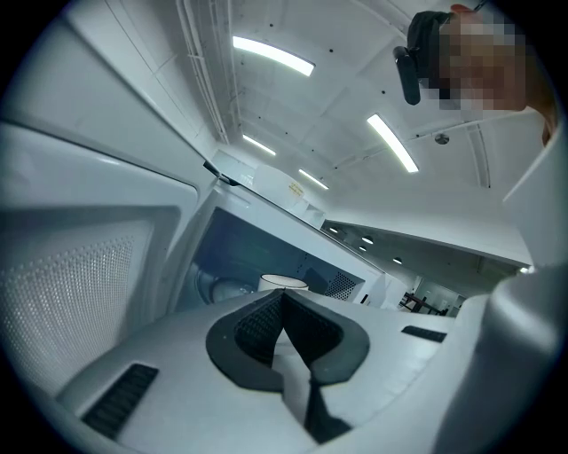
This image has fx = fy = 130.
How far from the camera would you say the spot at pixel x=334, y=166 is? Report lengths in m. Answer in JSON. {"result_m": 4.35}
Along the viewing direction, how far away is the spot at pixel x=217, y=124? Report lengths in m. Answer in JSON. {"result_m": 3.39}
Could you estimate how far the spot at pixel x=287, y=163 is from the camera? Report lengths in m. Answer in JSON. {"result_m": 5.11}
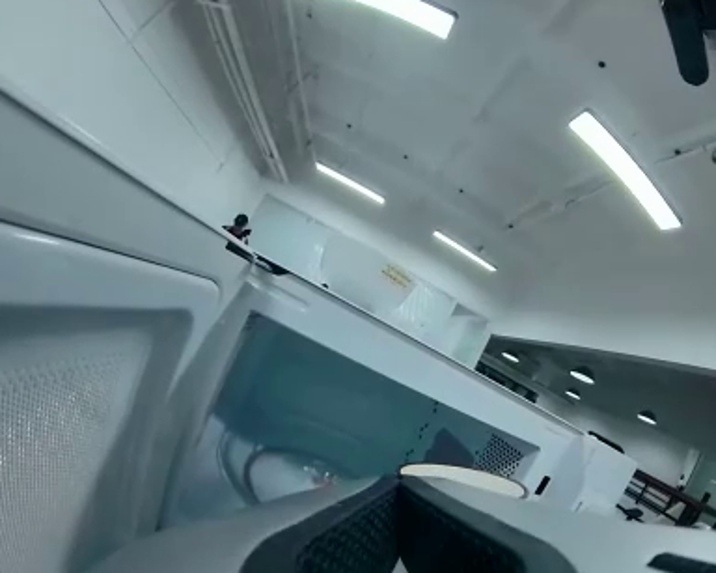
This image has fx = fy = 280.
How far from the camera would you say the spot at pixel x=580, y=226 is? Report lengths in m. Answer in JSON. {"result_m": 3.28}
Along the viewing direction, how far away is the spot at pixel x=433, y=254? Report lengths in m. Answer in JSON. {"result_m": 5.27}
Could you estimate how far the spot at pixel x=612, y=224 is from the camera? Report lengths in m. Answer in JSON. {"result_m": 2.82}
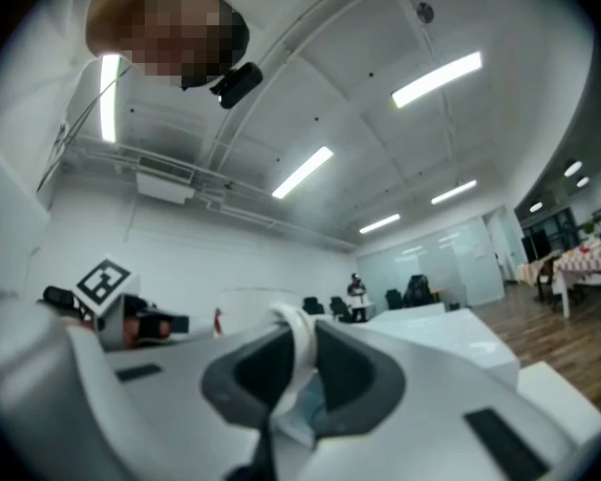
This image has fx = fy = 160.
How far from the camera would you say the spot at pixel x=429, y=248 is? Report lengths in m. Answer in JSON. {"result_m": 3.79}
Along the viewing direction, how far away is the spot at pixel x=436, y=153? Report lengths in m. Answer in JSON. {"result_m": 2.77}
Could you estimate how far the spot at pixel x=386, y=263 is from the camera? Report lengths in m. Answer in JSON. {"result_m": 4.81}
